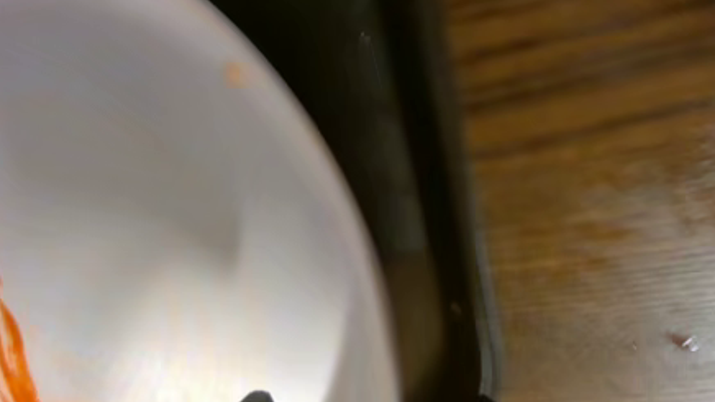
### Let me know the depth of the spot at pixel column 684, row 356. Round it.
12 cm.

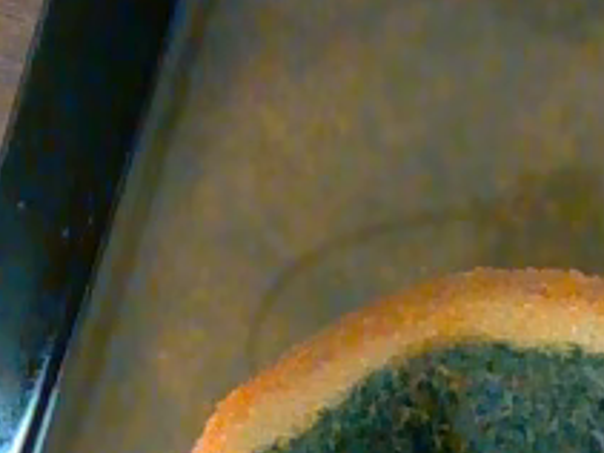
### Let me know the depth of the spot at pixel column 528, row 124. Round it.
22 cm.

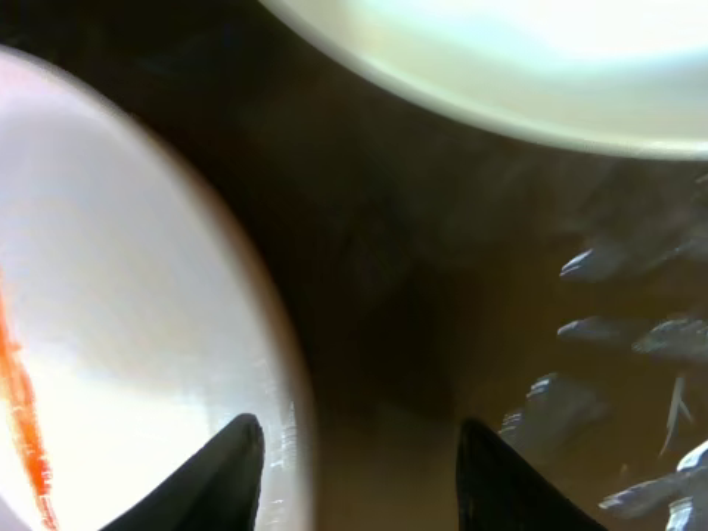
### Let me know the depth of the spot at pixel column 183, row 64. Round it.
12 cm.

